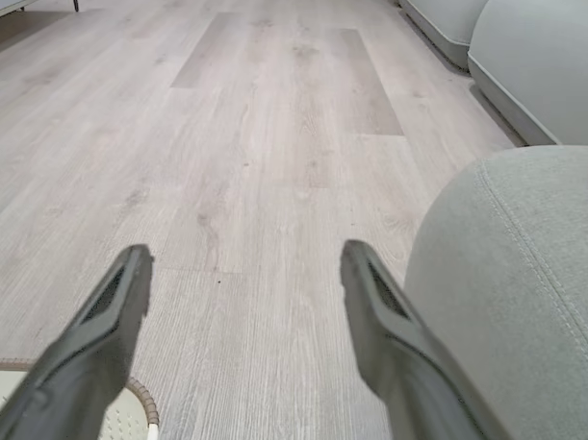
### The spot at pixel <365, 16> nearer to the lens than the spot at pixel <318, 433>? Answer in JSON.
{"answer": false}

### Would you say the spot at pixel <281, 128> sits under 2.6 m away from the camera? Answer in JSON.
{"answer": true}

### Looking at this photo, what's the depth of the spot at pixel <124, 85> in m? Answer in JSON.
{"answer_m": 1.63}

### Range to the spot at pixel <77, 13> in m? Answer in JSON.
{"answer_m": 2.53}

